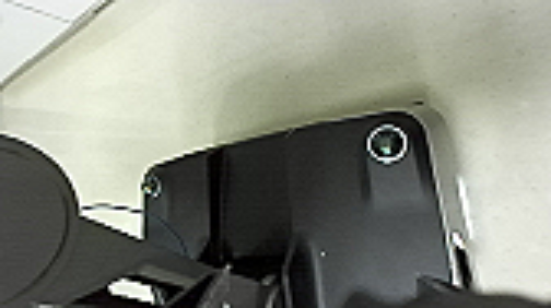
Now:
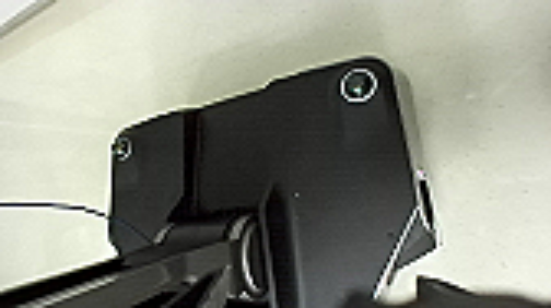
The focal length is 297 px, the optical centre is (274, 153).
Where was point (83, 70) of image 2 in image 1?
[117, 90]
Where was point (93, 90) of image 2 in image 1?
[127, 110]
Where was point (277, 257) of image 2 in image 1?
out of view
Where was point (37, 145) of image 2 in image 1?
[80, 161]
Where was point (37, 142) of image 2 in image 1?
[80, 158]
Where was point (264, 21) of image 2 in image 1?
[289, 42]
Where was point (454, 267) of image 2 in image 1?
out of view
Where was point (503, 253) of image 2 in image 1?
out of view
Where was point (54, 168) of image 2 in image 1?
[95, 183]
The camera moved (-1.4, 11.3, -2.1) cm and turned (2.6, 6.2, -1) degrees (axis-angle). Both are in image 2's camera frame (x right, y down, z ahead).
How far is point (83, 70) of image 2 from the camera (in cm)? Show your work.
In image 1: (117, 90)
Lens distortion: small
With the camera's turn undone = (117, 90) rotated by (-2.6, -6.2, 1) degrees = (76, 97)
Parallax in y = 97 − 70 = 27 px
Pixels from centre = 97 − 153 = -56 px
Depth = (focal length × move down − pixels from centre × move ahead) ÷ parallax = (297 × 11.3 − (-56) × (-2.1)) ÷ 27 = (3356.1 − 117.6) ÷ 27 = 3238.5 ÷ 27 = 119.9 cm
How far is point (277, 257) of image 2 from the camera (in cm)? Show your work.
In image 1: out of view, so can't triangulate
Depth ≈ 45.9 cm
